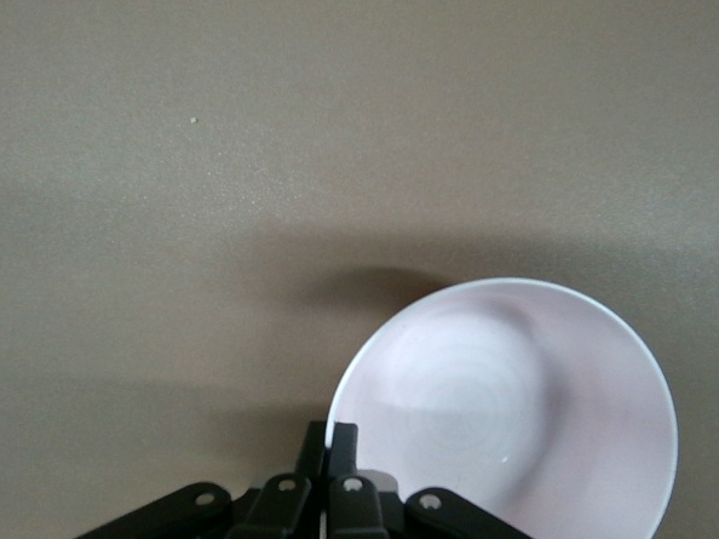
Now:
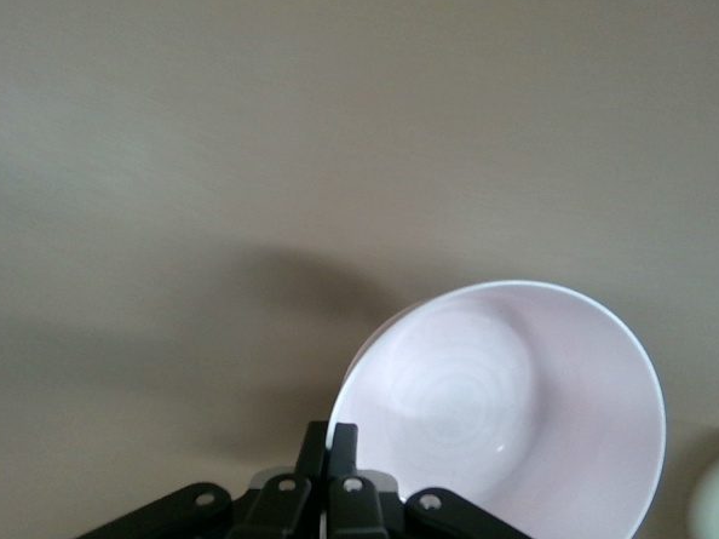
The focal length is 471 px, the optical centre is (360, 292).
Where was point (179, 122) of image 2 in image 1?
[634, 109]
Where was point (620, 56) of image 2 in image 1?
out of view
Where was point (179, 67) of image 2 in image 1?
[634, 37]
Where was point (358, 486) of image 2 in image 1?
on the gripper
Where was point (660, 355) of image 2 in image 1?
out of view
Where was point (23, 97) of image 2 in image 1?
[455, 104]
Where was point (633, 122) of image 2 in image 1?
out of view
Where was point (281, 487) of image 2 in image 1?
on the gripper
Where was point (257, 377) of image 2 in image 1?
out of view
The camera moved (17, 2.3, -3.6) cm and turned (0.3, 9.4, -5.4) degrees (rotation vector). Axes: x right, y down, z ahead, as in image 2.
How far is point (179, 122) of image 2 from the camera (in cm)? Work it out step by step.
In image 1: (634, 109)
Lens distortion: small
Without the rotation = (634, 109) rotated by (-0.3, -9.4, 5.4) degrees = (553, 147)
Parallax in x = 553 − 179 = 374 px
Pixels from centre = 553 − 360 = 193 px
Depth = (focal length × move right − pixels from centre × move ahead) ÷ parallax = (471 × 17 − 193 × (-3.6)) ÷ 374 = (8007 − (-694.8)) ÷ 374 = 8701.8 ÷ 374 = 23.3 cm
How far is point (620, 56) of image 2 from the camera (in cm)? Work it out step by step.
In image 1: out of view, so can't triangulate
Depth ≈ 26.5 cm
